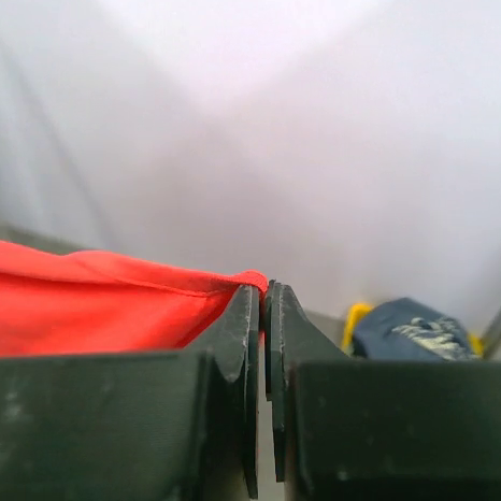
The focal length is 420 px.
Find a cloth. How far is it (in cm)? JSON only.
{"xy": [402, 329], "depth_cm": 72.5}
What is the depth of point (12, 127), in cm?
79.4
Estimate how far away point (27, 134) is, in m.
0.795
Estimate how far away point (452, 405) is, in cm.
3.2
